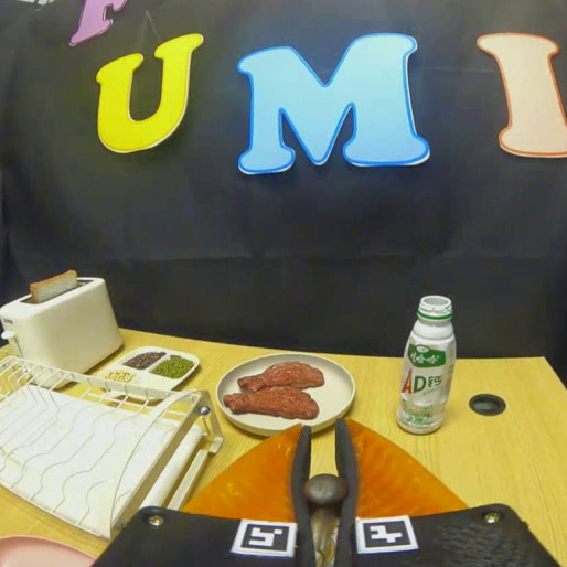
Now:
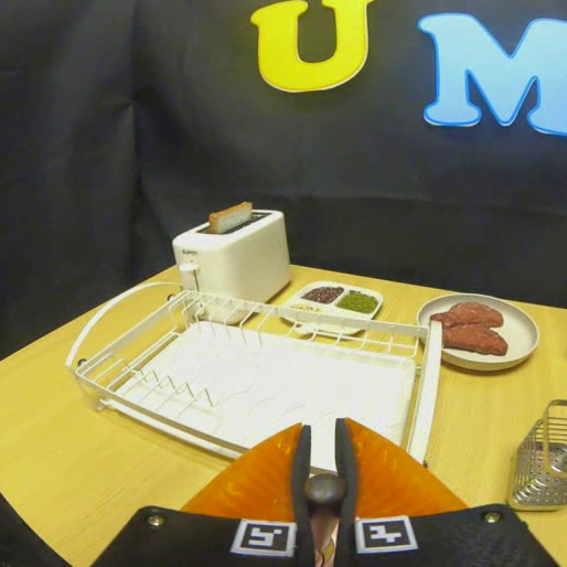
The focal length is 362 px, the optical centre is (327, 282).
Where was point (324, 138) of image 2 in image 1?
[149, 197]
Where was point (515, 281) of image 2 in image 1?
[350, 333]
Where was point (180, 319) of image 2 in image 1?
[7, 382]
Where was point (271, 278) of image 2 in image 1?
[95, 345]
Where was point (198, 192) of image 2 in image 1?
[49, 259]
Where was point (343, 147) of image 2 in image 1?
[165, 205]
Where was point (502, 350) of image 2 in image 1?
[310, 413]
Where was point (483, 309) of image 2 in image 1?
[302, 368]
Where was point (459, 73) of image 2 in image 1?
[273, 113]
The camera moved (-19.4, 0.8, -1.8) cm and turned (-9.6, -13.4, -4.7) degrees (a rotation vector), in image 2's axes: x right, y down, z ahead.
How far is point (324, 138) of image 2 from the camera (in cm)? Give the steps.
Match in image 1: (149, 197)
Lens distortion: too large to triangulate
Estimated depth ≈ 74.7 cm
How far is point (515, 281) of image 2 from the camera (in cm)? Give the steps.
Match in image 1: (350, 333)
Lens distortion: too large to triangulate
Estimated depth ≈ 69.9 cm
